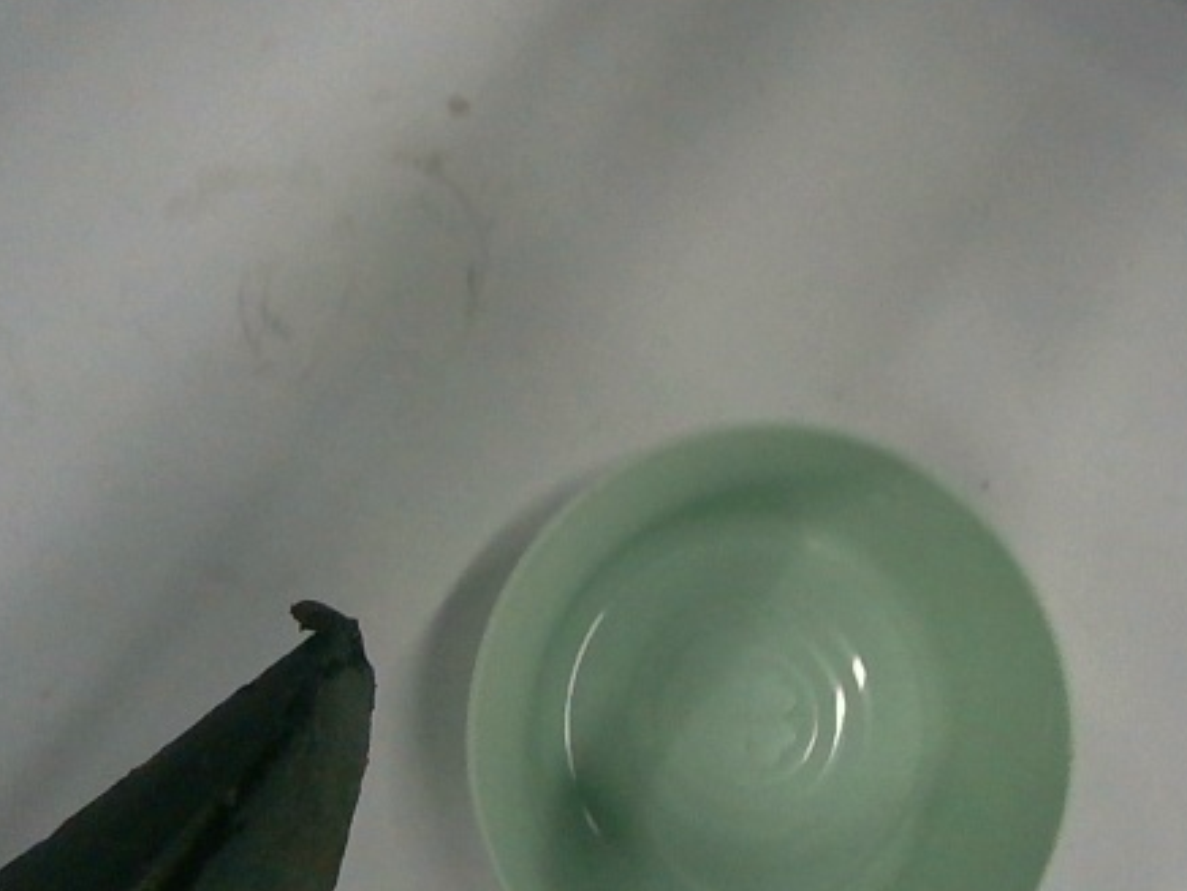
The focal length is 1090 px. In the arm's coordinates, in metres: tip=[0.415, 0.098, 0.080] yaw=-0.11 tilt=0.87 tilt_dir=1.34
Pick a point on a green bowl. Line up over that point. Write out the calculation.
Green bowl: at (767, 729)
Spot straight below the gripper: (672, 738)
Offset right in the image ~ 0.023 m
Offset up in the image ~ 0.004 m
Image right, in the arm's axes = (cos(yaw), sin(yaw)) = (cos(-0.11), sin(-0.11)) = (0.994, -0.110)
Image up, in the arm's axes = (-sin(yaw), cos(yaw)) = (0.110, 0.994)
Move = offset right * image right + offset up * image up = 0.023 * (0.994, -0.110) + 0.004 * (0.110, 0.994) = (0.023, 0.001) m
New position = tip + move = (0.415, 0.098) + (0.023, 0.001) = (0.438, 0.099) m
Length of the move = sqrt(0.023**2 + 0.001**2) = 0.023 m
Already lined up (within 0.02 m)? 0.023 >= 0.02, so no
